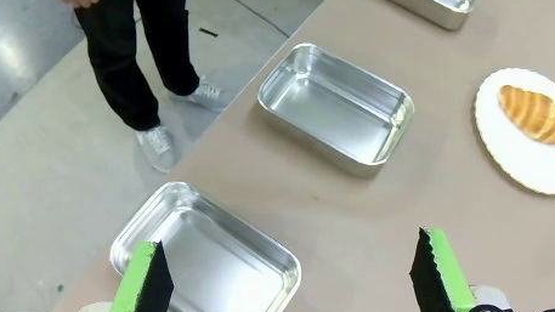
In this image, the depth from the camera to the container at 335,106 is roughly 59.9 centimetres.
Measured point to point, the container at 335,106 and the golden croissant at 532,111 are 30.5 centimetres apart.
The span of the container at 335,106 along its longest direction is 18.7 centimetres.
